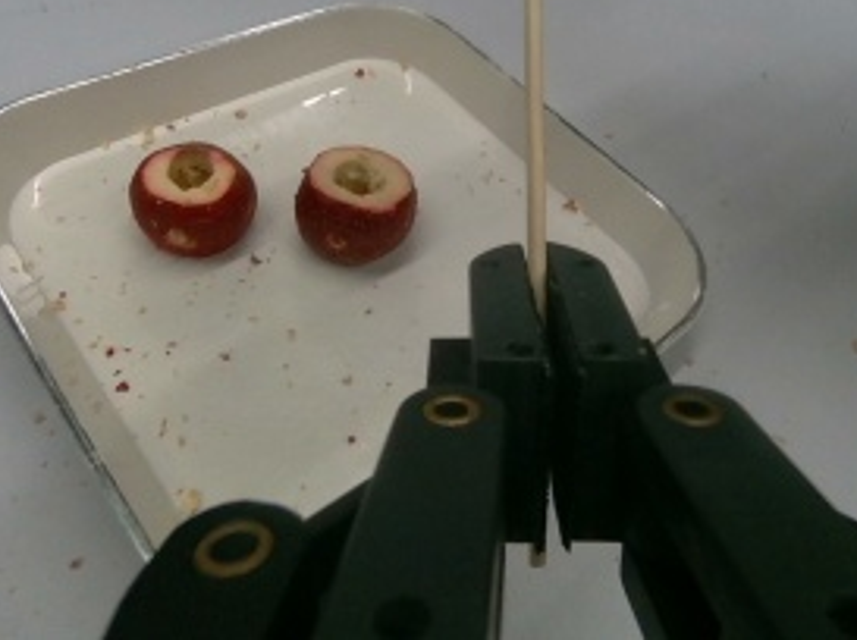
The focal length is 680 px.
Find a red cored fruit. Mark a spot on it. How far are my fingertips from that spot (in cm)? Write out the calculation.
Where the fingertips would meet: pixel (520, 308), depth: about 11.4 cm
Red cored fruit: pixel (189, 189), depth: about 16.7 cm
Forward = object depth - fingertip depth = 16.7 - 11.4 = 5.3 cm
Right of the fingertips: about -7.7 cm
Down from the fingertips: about -2.6 cm
Straight-line distance = sqrt(forward^2 + right^2 + down^2) = sqrt(5.3^2 + (-7.7)^2 + (-2.6)^2) = 9.7 cm
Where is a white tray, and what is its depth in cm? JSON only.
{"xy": [233, 365], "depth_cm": 15.6}
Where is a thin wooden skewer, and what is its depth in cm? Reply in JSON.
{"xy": [538, 268], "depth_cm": 9.4}
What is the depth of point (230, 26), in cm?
23.8
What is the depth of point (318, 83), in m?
0.223
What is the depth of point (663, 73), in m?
0.269
